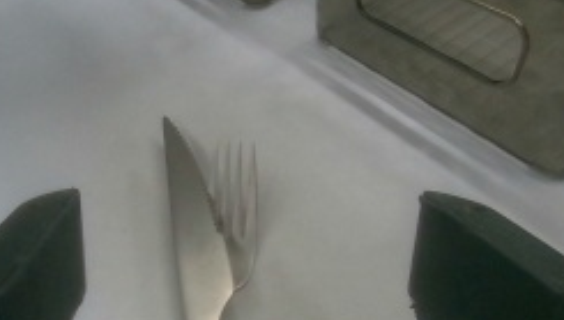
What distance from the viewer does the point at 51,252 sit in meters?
0.077

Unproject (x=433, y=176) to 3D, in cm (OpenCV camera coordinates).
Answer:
(6.5, 0.7, 23.2)

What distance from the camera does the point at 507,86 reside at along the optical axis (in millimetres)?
217

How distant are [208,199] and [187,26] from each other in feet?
0.504

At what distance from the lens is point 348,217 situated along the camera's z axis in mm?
219

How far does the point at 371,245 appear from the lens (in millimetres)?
209

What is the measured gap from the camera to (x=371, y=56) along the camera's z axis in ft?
0.890

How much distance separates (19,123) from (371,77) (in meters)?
0.196

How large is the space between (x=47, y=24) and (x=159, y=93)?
121 mm

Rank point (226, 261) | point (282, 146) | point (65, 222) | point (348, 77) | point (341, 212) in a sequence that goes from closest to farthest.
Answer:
point (65, 222), point (226, 261), point (341, 212), point (282, 146), point (348, 77)

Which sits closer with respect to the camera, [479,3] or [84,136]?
[479,3]

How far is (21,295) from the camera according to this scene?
0.213 ft

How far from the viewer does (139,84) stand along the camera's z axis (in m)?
0.284

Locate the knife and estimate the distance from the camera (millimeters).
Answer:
(194, 256), 189 millimeters

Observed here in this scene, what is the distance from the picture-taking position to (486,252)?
8.3 cm

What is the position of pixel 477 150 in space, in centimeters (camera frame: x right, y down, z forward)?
(8.6, -0.4, 24.1)

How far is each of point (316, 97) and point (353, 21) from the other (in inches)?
1.67

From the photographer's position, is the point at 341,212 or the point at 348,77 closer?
the point at 341,212
